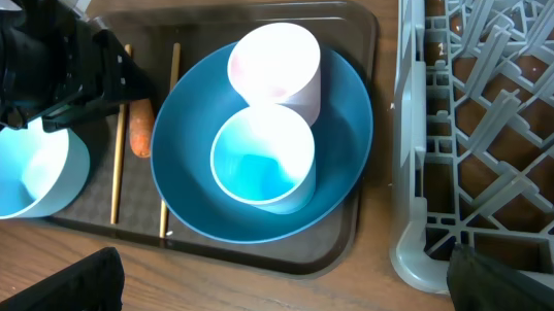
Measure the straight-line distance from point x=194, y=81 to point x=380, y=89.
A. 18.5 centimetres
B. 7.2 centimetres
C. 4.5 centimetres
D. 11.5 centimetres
A.

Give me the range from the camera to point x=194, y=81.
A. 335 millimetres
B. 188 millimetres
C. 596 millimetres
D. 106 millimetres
A.

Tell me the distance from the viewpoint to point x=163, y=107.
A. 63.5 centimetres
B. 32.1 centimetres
B.

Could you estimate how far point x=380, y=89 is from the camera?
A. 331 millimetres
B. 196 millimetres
A.

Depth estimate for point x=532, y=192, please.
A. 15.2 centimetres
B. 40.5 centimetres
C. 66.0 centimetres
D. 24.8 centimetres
D.

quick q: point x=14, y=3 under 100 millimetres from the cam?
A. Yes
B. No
B.

